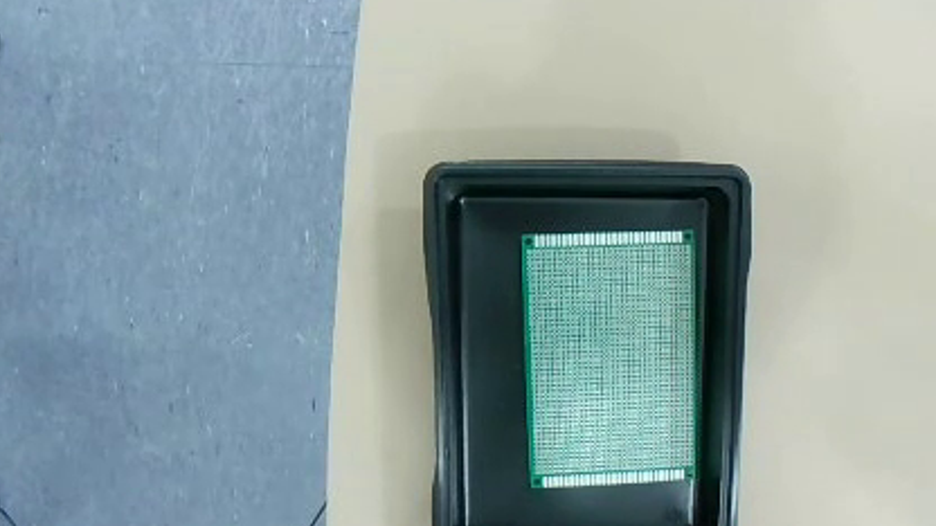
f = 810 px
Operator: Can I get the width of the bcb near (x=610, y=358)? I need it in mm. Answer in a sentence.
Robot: For the bcb near (x=610, y=358), the width is 79 mm.
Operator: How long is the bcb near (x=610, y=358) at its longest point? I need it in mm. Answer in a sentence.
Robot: In the real world, the longest dimension of the bcb near (x=610, y=358) is about 119 mm.
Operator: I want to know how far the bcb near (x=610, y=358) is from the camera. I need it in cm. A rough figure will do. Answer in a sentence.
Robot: The bcb near (x=610, y=358) appears at a camera distance of 37 cm.
